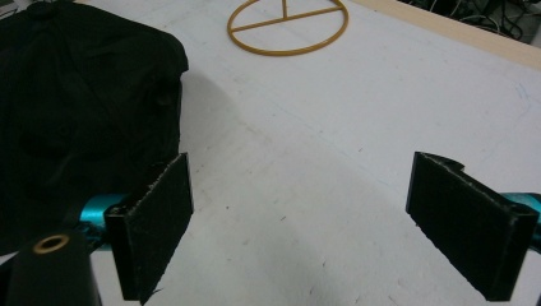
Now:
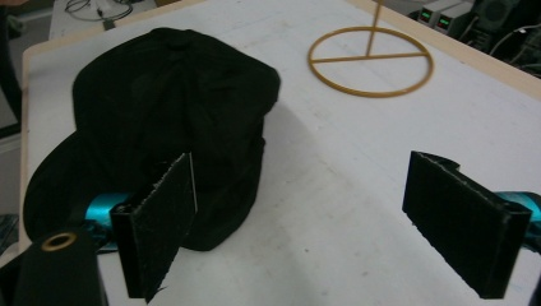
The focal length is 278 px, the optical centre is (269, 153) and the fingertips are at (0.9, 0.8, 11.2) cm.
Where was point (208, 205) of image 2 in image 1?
[103, 173]
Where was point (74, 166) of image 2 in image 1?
out of view
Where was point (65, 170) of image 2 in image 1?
out of view
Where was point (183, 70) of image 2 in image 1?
[49, 39]
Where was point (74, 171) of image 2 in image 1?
out of view
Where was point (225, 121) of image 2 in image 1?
[106, 87]
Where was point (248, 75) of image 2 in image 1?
[132, 40]
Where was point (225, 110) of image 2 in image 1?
[106, 75]
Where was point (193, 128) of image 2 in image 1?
[70, 98]
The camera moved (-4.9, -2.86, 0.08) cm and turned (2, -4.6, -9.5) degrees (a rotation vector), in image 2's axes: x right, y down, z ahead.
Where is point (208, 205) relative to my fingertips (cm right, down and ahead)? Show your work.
Same point in image 1: (103, 173)
Lens distortion: small
With the camera's turn undone = (103, 173) rotated by (-2, 4.6, 9.5) degrees = (130, 157)
Disparity in x = 130 − 208 = -78 px
Pixels from centre = 130 − 269 = -139 px
Depth = (focal length × move right − pixels from centre × move ahead) / disparity = (278 × (-4.9) − (-139) × 0.08) / (-78) = (-1362.2 − (-11.12)) / (-78) = -1351.08 / (-78) = 17.3 cm
Right of the camera = (x − centre x) × depth / focal length = (208 − 269) × 17.3 / 278 = -3.8 cm
Down from the camera = (y − centre y) × depth / focal length = (205 − 153) × 17.3 / 278 = 3.2 cm
From the fingertips = (right, down, depth) − fingertips = (-3.8, 3.2, 17.3) − (0.9, 0.8, 11.2) = (-4.7, 2.4, 6.1) cm
Would closing now pinch that exact spot? no
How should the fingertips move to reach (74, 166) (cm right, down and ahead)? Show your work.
Same point in image 1: out of view, so can't triangulate
Estimated depth ≈ 25.8 cm
Right of the camera ≈ -18.3 cm
Down from the camera ≈ 1.2 cm
From the fingertips = (right, down, depth) − fingertips = (-18.3, 1.2, 25.8) − (0.9, 0.8, 11.2) = (-19.2, 0.4, 14.6) cm
Would closing now pinch that exact spot? no
